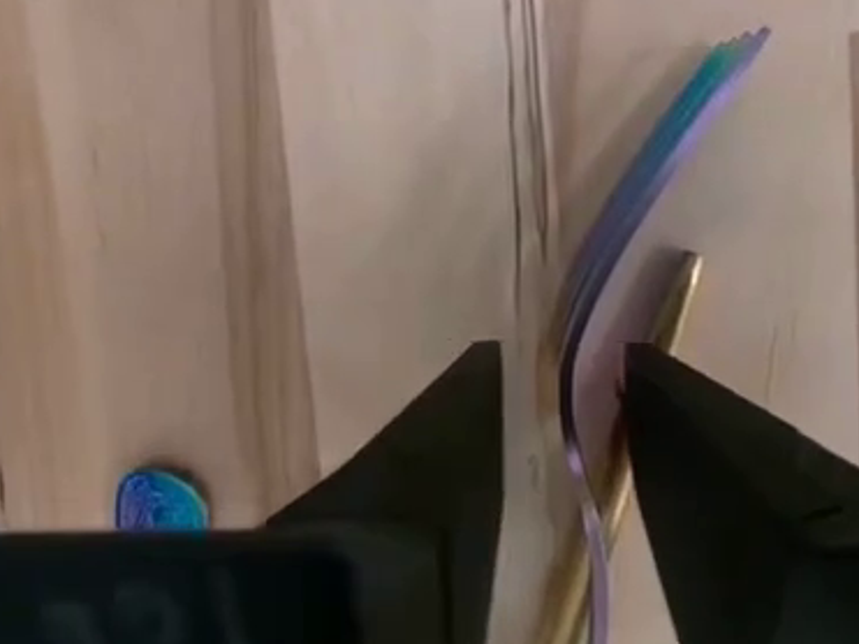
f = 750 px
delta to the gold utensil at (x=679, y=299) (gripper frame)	Right: 1.6 centimeters, then up: 0.8 centimeters, then forward: 0.6 centimeters.
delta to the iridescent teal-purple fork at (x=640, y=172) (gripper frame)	Right: 1.0 centimeters, then up: 2.6 centimeters, then forward: 1.2 centimeters.
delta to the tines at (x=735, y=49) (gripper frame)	Right: 2.3 centimeters, then up: 4.3 centimeters, then forward: 1.5 centimeters.
